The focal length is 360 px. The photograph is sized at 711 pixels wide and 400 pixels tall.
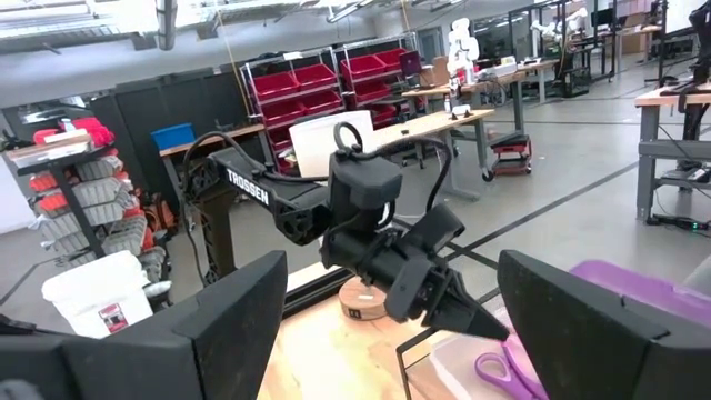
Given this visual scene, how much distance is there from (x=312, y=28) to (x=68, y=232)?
163.85 inches

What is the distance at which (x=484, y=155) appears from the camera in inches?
141.47

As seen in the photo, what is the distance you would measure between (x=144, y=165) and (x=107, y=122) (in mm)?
557

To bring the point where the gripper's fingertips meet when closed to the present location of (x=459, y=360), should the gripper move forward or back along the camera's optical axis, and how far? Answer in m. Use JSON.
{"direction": "forward", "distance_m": 0.292}

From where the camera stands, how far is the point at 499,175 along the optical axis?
3.78m

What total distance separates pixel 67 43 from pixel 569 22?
20.549ft

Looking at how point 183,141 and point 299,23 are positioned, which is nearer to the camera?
point 183,141

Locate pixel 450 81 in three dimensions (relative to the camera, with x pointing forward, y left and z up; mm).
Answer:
(3403, -890, 1146)

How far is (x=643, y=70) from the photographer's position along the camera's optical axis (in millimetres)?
5003

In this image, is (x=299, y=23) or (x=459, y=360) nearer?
(x=459, y=360)

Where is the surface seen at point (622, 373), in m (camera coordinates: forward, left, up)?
(0.062, -0.047, -0.030)

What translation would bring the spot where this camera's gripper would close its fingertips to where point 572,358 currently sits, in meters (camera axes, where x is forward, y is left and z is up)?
(-0.035, -0.035, -0.014)

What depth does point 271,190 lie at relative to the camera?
17.31 inches

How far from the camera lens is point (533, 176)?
3.56 metres

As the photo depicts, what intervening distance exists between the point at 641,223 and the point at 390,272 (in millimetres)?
2755

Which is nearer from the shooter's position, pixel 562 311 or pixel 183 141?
pixel 562 311

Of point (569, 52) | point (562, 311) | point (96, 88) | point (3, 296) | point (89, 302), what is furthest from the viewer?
point (569, 52)

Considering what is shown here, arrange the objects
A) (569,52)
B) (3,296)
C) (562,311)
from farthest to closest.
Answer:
(569,52) > (3,296) > (562,311)

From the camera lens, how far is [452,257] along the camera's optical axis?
2522 mm

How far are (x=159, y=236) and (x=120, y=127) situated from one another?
4.279ft

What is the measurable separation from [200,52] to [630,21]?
5.86m

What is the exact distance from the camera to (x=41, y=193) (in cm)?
216.8

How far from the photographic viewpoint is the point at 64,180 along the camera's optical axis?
7.135 feet

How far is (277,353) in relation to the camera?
71.0cm

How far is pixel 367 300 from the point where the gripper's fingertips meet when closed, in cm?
67.8

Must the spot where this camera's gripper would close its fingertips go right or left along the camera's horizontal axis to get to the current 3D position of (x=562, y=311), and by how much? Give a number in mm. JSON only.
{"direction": "right", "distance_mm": 34}

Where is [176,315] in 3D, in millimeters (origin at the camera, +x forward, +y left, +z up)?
(65, 33, -21)
